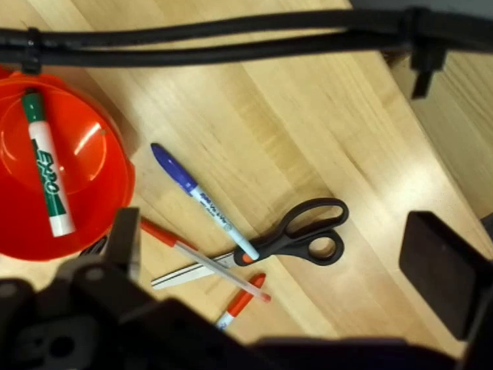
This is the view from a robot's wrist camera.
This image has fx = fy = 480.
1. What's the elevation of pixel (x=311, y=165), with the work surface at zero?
0 mm
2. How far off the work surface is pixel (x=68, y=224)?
59 mm
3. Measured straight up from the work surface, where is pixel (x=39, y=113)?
24 mm
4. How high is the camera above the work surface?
408 mm
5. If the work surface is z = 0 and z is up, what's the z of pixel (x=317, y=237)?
16 mm
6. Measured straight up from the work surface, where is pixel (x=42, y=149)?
37 mm
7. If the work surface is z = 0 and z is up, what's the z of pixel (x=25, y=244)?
67 mm
